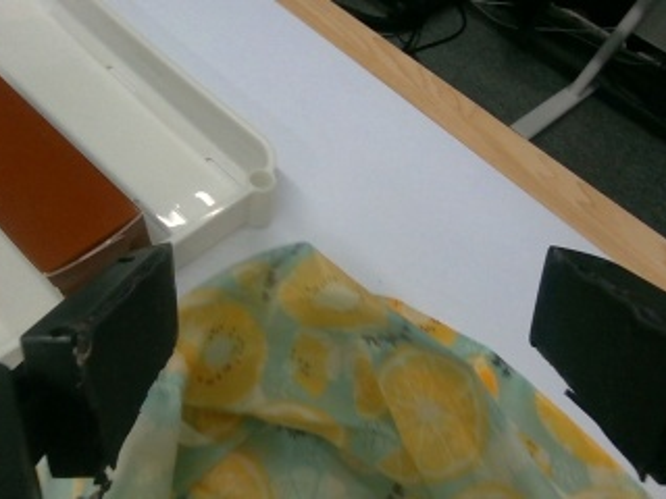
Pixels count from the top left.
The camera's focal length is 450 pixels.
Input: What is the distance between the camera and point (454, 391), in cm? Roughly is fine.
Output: 18 centimeters
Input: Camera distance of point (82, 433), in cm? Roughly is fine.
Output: 6 centimeters
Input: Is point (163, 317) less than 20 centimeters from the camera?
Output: Yes
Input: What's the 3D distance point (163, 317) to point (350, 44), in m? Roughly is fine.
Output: 0.40 meters
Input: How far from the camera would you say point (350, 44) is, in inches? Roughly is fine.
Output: 17 inches
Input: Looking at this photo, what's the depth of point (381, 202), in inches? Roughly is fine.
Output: 12 inches
